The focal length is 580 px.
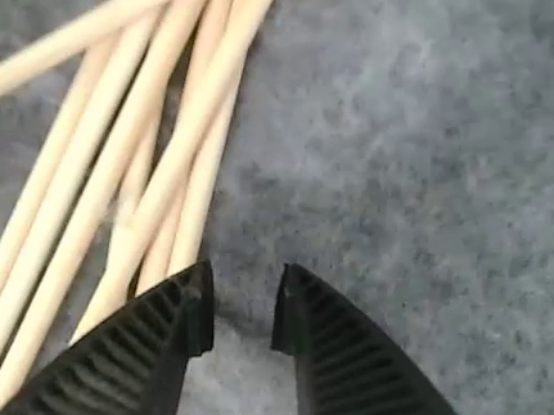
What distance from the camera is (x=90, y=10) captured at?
12.8 cm

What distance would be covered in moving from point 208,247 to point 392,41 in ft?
0.201

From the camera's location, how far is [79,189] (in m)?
0.128

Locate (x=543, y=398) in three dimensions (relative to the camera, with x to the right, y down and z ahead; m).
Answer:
(0.059, 0.042, 0.132)

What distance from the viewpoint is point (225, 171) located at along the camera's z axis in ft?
0.429

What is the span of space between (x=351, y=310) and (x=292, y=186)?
32 millimetres

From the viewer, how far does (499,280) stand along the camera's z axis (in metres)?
0.130

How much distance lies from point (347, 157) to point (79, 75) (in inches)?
2.43

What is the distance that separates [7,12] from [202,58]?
0.047 meters

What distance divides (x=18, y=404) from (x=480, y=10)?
0.115 meters

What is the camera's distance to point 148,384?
0.092 m

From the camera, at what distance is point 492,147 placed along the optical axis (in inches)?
5.01

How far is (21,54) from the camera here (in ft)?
0.419

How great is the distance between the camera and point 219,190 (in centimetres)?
13.1

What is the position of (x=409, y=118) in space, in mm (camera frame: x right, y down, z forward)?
(29, -19, 127)

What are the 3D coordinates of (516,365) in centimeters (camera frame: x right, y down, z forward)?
(5.3, 3.5, 13.2)

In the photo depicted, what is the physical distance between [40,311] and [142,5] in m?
0.071

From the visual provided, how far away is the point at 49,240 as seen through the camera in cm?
12.9
